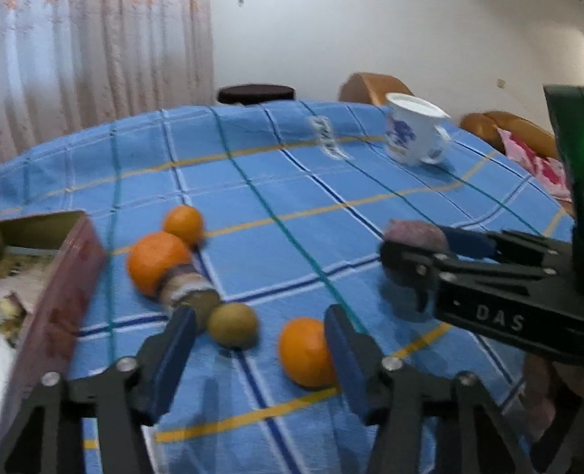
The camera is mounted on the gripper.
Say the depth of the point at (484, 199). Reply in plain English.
From where the picture was taken, the point at (484, 199) is about 12.6 inches away.

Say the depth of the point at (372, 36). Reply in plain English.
From where the picture was taken, the point at (372, 36) is about 72.9 inches away.

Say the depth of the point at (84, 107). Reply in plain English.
From where the picture was taken, the point at (84, 107) is about 35.8 inches away.

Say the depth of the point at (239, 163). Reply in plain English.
From where the picture was taken, the point at (239, 163) is about 13.5 inches away.

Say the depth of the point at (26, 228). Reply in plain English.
From where the picture was taken, the point at (26, 228) is about 6.5 inches away.

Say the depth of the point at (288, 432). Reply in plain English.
From where the picture was taken, the point at (288, 432) is about 4.4 inches away.

